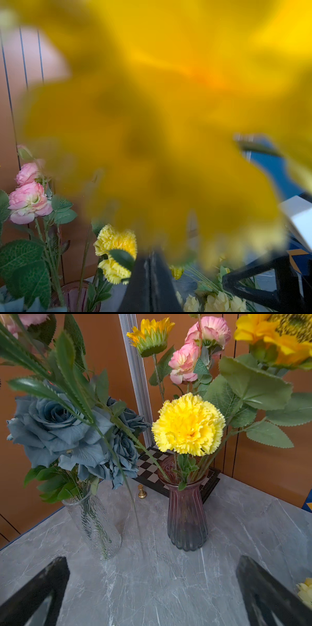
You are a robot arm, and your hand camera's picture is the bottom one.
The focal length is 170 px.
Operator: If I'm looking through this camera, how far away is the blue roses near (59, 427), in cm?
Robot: 16.9 centimetres.
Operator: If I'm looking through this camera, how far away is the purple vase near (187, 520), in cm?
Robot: 37.5 centimetres.
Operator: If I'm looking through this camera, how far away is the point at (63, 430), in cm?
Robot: 17.0 centimetres.
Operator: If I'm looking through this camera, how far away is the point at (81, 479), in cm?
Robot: 24.9 centimetres.
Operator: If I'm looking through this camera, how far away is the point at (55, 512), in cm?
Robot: 66.4 centimetres.
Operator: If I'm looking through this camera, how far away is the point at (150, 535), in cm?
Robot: 49.1 centimetres.
